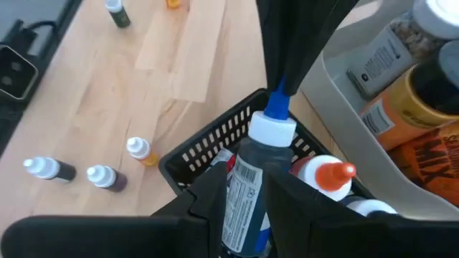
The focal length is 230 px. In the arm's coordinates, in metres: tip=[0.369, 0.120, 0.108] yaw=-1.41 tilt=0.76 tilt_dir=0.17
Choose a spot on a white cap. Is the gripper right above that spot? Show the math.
White cap: pixel (271, 131)
Spot straight below the gripper: (246, 181)
Gap right in the image ≈ 0.013 m
Gap up in the image ≈ 0.025 m
Image right, in the arm's axes = (cos(yaw), sin(yaw)) = (cos(-1.41), sin(-1.41)) = (0.160, -0.987)
Image up, in the arm's axes = (-sin(yaw), cos(yaw)) = (0.987, 0.160)
Move = gap right × image right + gap up × image up = 0.013 × (0.160, -0.987) + 0.025 × (0.987, 0.160) = (0.027, -0.009) m
Goal = tip + move = (0.369, 0.120) + (0.027, -0.009) = (0.396, 0.111) m
Distance to move = √(0.027² + (-0.009)²) = 0.028 m
Lined up (within 0.02 m)? 0.028 ≥ 0.02, so no
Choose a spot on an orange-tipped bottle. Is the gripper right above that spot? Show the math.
Orange-tipped bottle: pixel (323, 171)
Spot straight below the gripper: (246, 181)
Gap right in the image ≈ 0.041 m
Gap up in the image ≈ 0.002 m
Image right, in the arm's axes = (cos(yaw), sin(yaw)) = (cos(-1.41), sin(-1.41)) = (0.160, -0.987)
Image up, in the arm's axes = (-sin(yaw), cos(yaw)) = (0.987, 0.160)
Move = gap right × image right + gap up × image up = 0.041 × (0.160, -0.987) + 0.002 × (0.987, 0.160) = (0.009, -0.040) m
Goal = tip + move = (0.369, 0.120) + (0.009, -0.040) = (0.378, 0.080) m
Distance to move = √(0.009² + (-0.040)²) = 0.041 m
Lined up (within 0.02 m)? 0.041 ≥ 0.02, so no
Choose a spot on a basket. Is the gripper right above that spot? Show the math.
Basket: pixel (183, 164)
Spot straight below the gripper: (246, 181)
Gap right in the image ≈ -0.048 m
Gap up in the image ≈ 0.024 m
Image right, in the arm's axes = (cos(yaw), sin(yaw)) = (cos(-1.41), sin(-1.41)) = (0.160, -0.987)
Image up, in the arm's axes = (-sin(yaw), cos(yaw)) = (0.987, 0.160)
Move = gap right × image right + gap up × image up = -0.048 × (0.160, -0.987) + 0.024 × (0.987, 0.160) = (0.016, 0.051) m
Goal = tip + move = (0.369, 0.120) + (0.016, 0.051) = (0.385, 0.171) m
Distance to move = √(0.016² + 0.051²) = 0.053 m
Lined up (within 0.02 m)? 0.053 ≥ 0.02, so no
